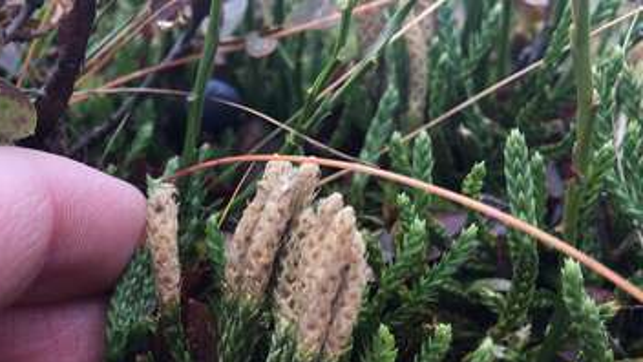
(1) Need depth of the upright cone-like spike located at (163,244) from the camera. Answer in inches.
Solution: 7.3 inches
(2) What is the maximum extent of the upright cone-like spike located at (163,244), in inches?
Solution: 0.6 inches
